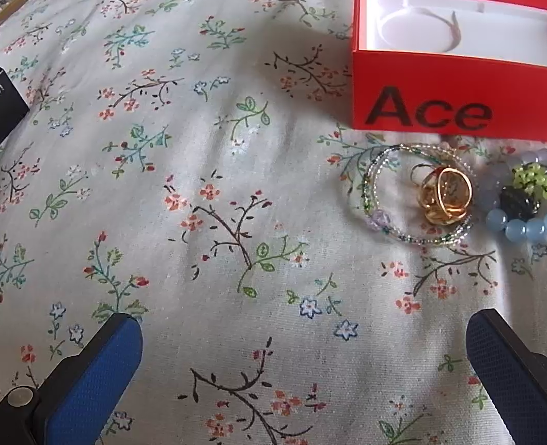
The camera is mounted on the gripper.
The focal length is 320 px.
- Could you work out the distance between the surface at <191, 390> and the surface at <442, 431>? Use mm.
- 105 mm
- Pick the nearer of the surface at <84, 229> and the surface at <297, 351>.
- the surface at <297, 351>
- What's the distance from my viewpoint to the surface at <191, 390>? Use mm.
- 149 mm
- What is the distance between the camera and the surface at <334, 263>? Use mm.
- 173 mm
